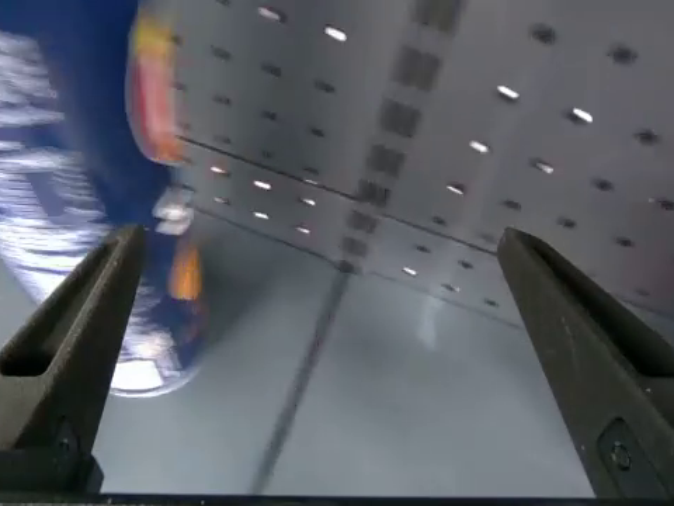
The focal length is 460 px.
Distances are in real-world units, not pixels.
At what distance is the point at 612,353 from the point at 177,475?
189mm

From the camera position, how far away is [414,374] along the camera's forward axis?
0.815 feet

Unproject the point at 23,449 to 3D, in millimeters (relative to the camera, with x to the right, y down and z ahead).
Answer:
(-43, 27, 59)

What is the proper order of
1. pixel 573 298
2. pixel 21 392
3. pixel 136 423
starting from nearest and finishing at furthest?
1. pixel 21 392
2. pixel 573 298
3. pixel 136 423

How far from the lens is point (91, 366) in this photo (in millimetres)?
83

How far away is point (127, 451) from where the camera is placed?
0.674 feet

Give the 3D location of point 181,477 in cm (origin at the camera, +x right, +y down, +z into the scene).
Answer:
(-7.1, 10.3, 20.3)

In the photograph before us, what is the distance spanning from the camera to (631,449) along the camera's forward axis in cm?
7.8

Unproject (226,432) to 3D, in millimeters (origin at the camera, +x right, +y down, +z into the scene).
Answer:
(-53, 87, 217)

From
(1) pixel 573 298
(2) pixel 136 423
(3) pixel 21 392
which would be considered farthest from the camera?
(2) pixel 136 423

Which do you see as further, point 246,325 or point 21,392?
point 246,325

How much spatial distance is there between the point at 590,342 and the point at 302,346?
177mm

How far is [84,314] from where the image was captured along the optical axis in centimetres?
8.1

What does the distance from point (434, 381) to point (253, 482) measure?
4.15 inches

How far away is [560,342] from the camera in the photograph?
0.320ft

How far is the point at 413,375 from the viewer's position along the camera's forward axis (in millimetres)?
248

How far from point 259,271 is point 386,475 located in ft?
0.420

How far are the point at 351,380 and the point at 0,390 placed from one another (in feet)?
0.627

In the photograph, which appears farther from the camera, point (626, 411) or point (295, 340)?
point (295, 340)

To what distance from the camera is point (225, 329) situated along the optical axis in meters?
0.247

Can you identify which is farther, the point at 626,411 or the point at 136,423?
the point at 136,423

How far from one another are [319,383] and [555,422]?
0.123m

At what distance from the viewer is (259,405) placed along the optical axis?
0.227 meters
